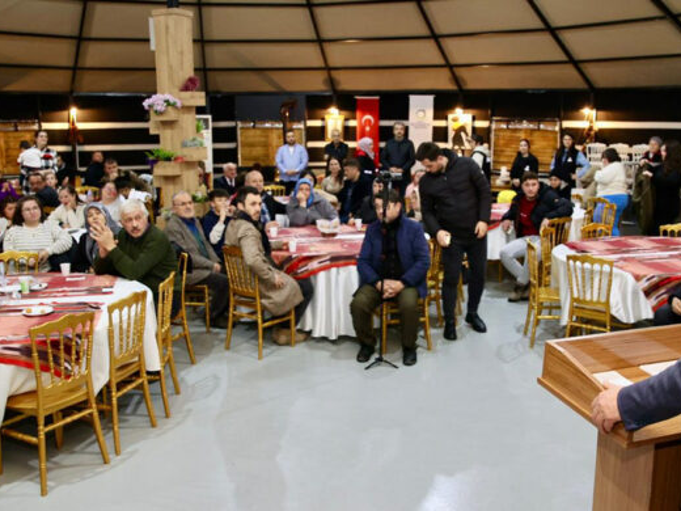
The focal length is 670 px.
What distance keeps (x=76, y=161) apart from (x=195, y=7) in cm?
431

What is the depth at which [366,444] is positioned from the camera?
12.4 feet

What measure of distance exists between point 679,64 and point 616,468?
9.74m

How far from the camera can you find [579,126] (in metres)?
11.8

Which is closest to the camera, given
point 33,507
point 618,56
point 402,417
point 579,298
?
point 33,507

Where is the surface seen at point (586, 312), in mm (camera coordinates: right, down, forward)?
(1876, 436, 5017)

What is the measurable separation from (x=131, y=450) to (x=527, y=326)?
3325 mm

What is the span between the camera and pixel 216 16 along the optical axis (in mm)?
11099

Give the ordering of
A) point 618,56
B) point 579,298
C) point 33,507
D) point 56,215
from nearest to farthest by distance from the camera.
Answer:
point 33,507, point 579,298, point 56,215, point 618,56

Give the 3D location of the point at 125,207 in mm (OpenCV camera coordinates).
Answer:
(-1414, -315, 4541)

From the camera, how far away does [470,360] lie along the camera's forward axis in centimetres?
503

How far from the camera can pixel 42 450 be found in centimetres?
343

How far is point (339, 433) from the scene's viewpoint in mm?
3943

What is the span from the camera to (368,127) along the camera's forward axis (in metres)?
13.3

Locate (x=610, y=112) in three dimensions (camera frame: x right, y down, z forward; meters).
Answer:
(4.71, -2.50, 11.41)

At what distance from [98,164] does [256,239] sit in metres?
6.34

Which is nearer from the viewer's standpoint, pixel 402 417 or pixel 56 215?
pixel 402 417

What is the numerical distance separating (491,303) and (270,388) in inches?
108

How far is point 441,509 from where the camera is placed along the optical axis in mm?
3152

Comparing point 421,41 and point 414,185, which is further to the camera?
point 421,41

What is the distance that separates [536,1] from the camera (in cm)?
960

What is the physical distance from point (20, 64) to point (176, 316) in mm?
8812

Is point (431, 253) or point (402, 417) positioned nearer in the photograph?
point (402, 417)
